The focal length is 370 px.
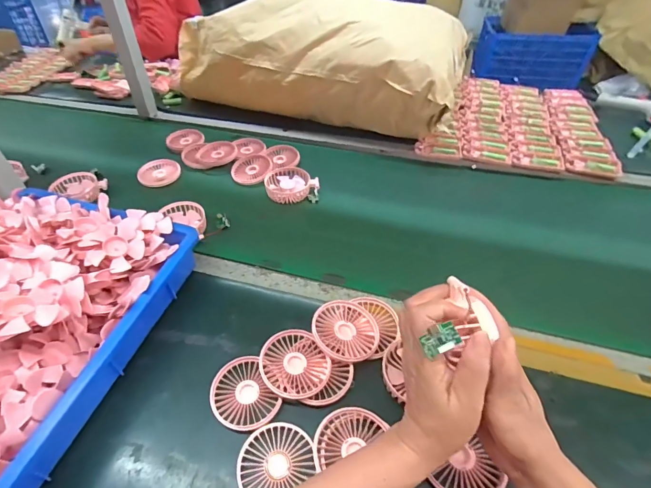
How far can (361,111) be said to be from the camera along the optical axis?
0.825 meters

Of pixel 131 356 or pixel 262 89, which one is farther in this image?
pixel 262 89

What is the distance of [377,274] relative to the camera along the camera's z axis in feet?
2.231

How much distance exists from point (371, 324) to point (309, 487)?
225 millimetres

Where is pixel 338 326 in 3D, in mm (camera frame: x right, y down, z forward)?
(15, 110, 497)

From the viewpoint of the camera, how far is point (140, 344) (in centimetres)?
48.0

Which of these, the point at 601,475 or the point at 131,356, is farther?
the point at 131,356

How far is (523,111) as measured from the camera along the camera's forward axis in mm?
938

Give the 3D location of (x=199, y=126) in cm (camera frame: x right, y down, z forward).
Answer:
(-32.8, -30.4, 93.6)

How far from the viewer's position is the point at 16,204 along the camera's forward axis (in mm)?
552

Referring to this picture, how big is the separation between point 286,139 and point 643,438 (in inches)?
31.09

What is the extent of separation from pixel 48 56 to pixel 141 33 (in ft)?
1.588

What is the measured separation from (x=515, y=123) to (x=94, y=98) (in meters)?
1.136

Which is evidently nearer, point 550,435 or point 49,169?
point 550,435

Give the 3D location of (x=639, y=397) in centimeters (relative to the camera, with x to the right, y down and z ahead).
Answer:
(35.4, 17.5, 45.4)

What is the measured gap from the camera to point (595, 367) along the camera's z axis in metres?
0.481

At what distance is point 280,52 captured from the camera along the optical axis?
82.6cm

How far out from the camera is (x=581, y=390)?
0.459 m

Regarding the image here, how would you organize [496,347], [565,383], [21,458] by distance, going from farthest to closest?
[565,383], [21,458], [496,347]

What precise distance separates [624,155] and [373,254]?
22.67 inches

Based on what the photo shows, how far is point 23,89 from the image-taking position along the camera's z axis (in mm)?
1059

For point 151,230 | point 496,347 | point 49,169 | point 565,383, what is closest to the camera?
point 496,347

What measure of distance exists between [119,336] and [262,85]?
0.662 meters
